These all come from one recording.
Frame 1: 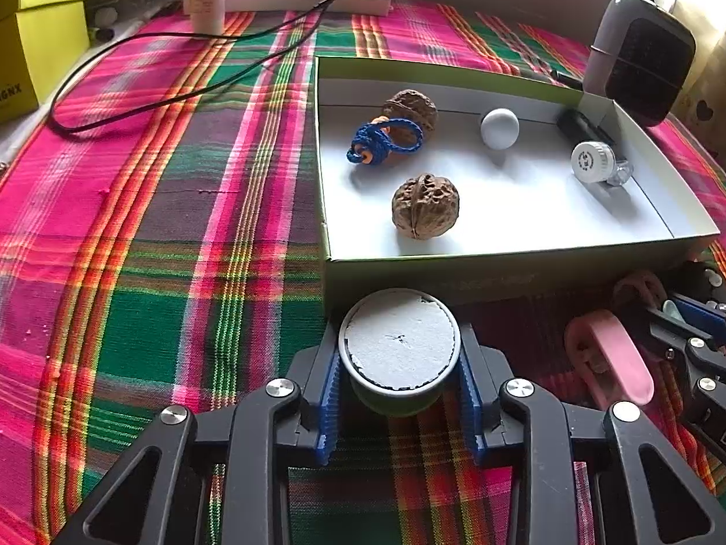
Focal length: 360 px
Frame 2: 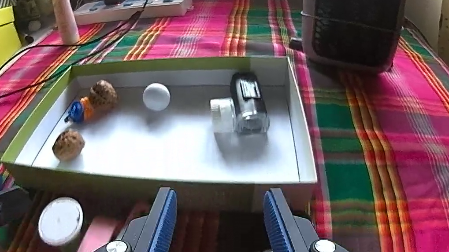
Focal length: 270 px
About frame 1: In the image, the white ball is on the right.
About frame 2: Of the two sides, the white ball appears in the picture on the left.
